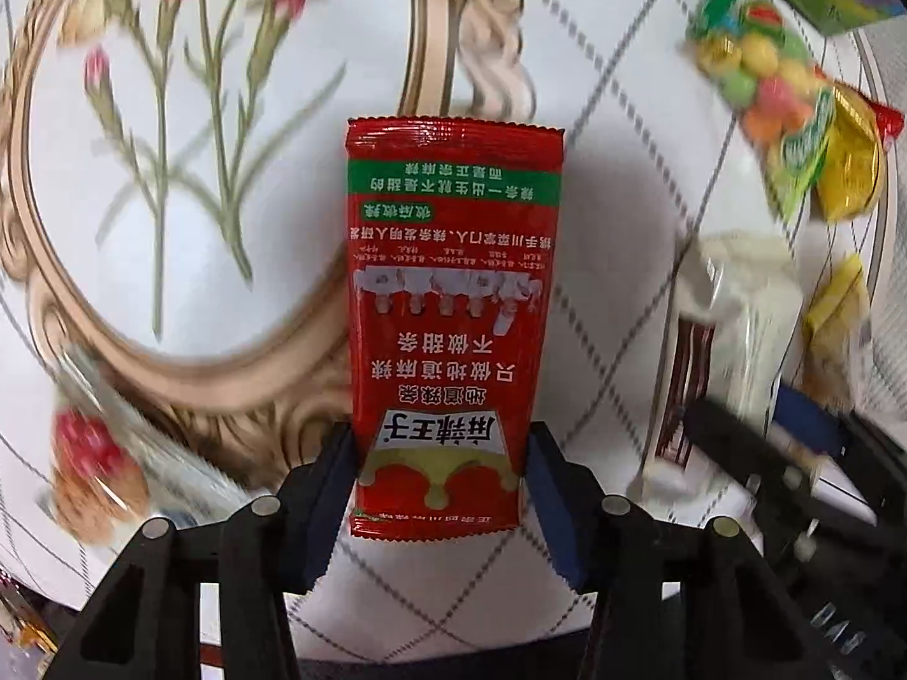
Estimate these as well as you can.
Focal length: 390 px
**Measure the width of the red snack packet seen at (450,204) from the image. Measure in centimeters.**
4.8 cm

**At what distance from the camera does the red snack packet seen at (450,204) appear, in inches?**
3.3 in

